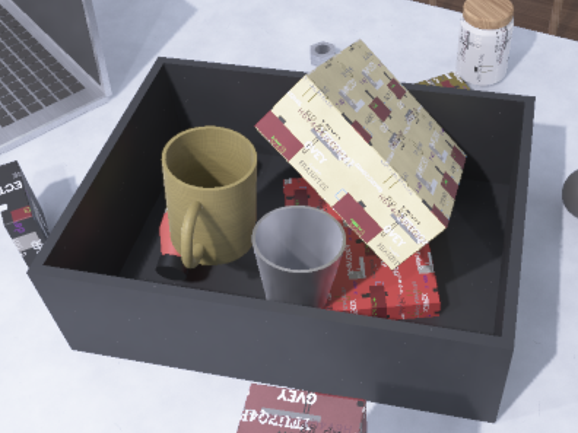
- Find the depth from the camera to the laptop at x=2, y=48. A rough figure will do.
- 1058 millimetres
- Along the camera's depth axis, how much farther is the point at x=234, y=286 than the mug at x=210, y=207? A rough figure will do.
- 117 millimetres
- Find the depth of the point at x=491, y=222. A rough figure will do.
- 787 millimetres
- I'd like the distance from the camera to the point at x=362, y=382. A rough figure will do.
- 641 millimetres
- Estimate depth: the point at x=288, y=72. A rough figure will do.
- 797 millimetres
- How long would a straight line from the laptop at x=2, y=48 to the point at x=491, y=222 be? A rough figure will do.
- 695 millimetres
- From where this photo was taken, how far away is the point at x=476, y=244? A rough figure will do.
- 769 millimetres
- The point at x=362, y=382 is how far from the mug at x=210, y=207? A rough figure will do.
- 198 millimetres
